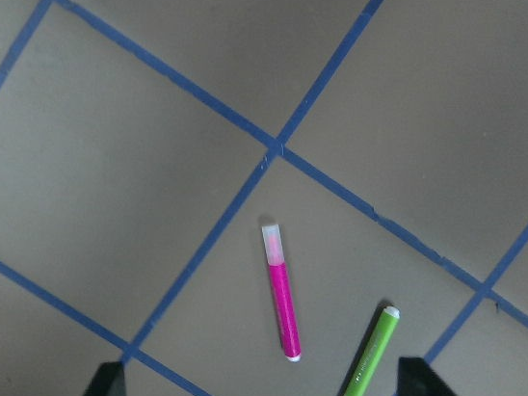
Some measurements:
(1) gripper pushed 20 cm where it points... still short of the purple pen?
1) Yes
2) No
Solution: 1) Yes
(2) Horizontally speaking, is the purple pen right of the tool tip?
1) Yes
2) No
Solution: 1) Yes
